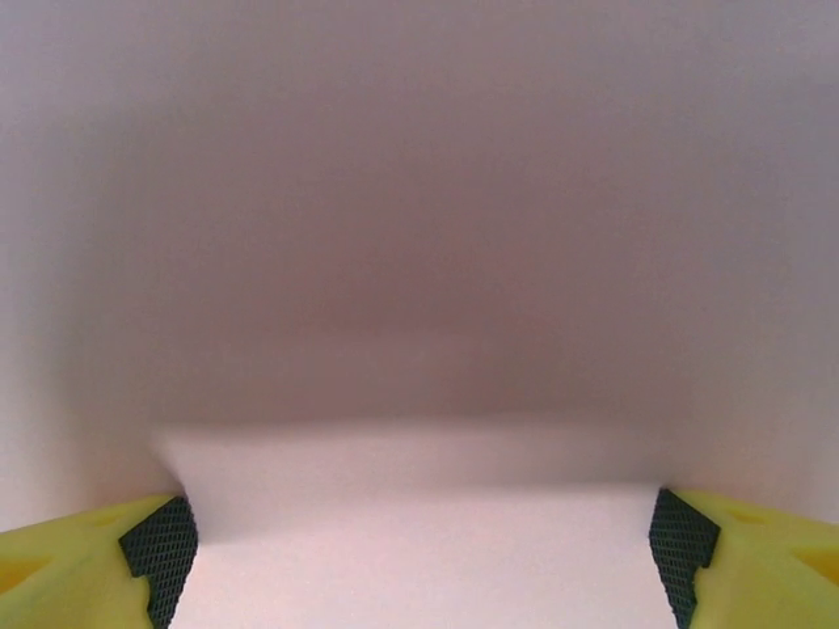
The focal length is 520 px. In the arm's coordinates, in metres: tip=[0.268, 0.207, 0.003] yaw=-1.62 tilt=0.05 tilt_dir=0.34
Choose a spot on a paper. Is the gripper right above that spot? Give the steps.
Paper: pixel (420, 236)
Spot straight below the gripper: (423, 514)
Error right in the picture ≈ -0.001 m
Error up in the picture ≈ 0.051 m
Picture right, in the arm's axes = (cos(yaw), sin(yaw)) = (cos(-1.62), sin(-1.62)) = (-0.049, -0.999)
Picture up, in the arm's axes = (-sin(yaw), cos(yaw)) = (0.999, -0.049)
Move = error right × picture right + error up × picture up = -0.001 × (-0.049, -0.999) + 0.051 × (0.999, -0.049) = (0.051, -0.001) m
Goal = tip + move = (0.268, 0.207) + (0.051, -0.001) = (0.319, 0.206) m
Distance to move = √(0.051² + (-0.001)²) = 0.051 m
Lined up (within 0.02 m)? 0.051 ≥ 0.02, so no
